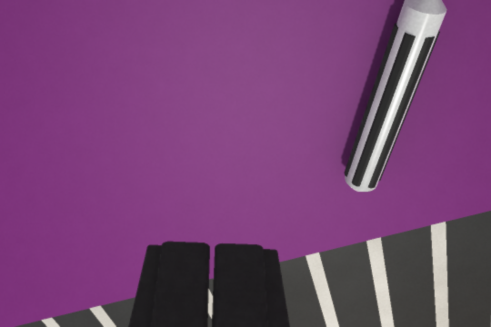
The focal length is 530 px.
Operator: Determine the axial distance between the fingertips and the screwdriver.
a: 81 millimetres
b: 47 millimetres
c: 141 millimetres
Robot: a
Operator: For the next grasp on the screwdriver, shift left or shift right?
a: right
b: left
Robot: a
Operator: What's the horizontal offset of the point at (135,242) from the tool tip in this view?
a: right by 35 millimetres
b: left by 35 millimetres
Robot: b
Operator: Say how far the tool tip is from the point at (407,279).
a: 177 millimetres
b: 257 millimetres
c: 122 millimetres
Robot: a
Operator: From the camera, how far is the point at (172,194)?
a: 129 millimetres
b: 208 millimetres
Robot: b
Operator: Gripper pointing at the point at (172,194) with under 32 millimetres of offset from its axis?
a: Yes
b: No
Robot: b
